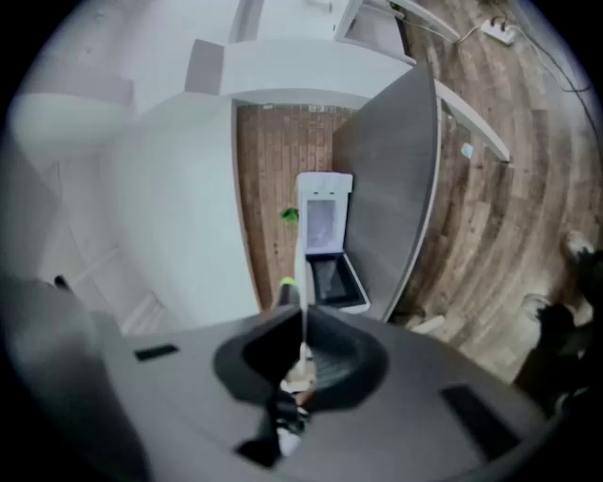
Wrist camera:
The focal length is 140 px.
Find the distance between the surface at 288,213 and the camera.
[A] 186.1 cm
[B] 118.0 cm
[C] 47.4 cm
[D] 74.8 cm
D
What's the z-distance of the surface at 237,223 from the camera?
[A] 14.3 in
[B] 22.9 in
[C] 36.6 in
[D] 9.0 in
C
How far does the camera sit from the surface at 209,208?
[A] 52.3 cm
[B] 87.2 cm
B
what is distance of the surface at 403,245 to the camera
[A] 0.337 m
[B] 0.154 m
A
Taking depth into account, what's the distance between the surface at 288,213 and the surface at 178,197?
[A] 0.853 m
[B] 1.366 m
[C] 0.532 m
A
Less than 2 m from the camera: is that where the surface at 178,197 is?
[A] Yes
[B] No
A
